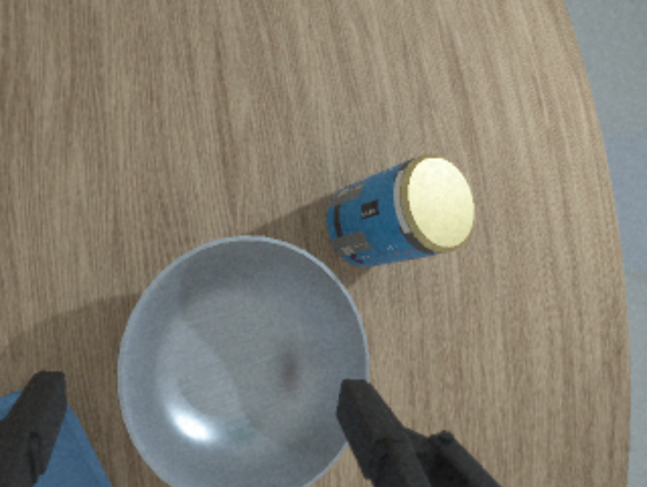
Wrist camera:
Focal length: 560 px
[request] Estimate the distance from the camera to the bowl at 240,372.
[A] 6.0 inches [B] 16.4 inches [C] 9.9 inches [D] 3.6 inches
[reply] [B]
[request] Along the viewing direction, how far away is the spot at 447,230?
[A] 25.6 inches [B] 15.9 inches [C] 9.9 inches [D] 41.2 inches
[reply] [B]
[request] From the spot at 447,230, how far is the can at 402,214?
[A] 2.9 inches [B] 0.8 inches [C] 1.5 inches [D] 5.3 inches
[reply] [C]
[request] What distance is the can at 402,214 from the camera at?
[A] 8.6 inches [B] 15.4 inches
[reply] [B]
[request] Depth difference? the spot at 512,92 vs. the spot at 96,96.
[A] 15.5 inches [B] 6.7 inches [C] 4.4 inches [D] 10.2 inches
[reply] [D]
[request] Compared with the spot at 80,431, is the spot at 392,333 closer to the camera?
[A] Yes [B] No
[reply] [B]
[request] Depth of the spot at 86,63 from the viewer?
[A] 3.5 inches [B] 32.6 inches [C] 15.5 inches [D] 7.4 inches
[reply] [C]
